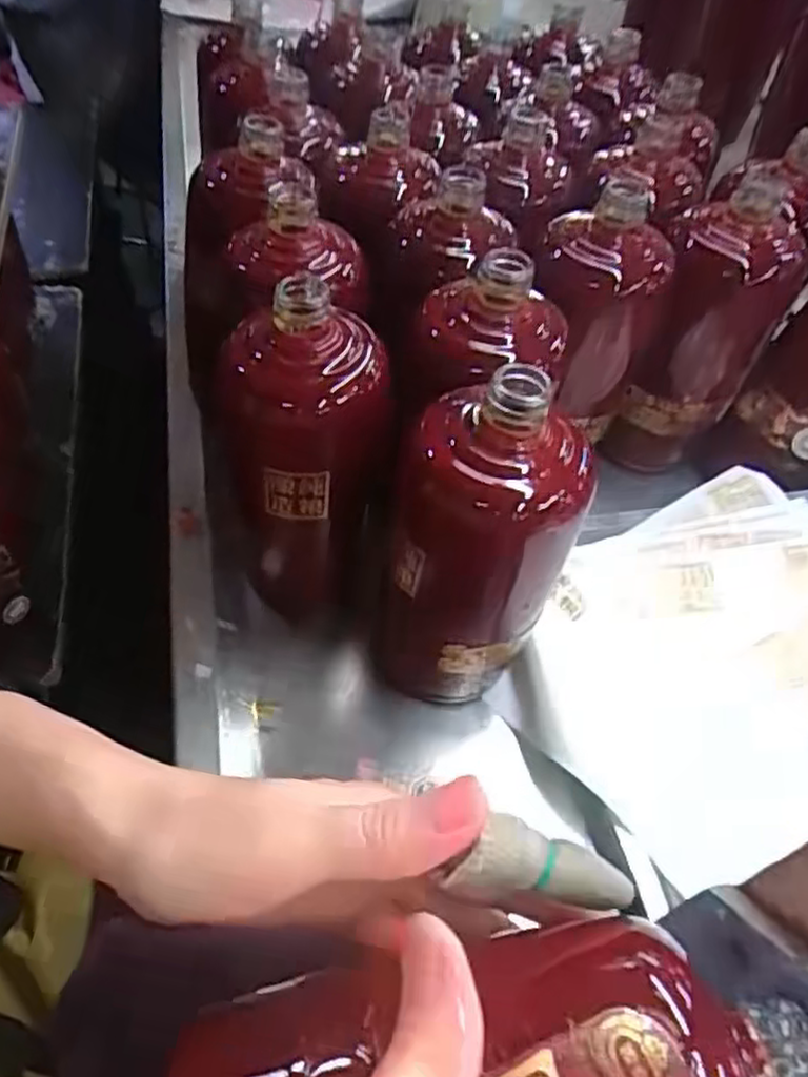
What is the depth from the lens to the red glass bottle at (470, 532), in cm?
36.1
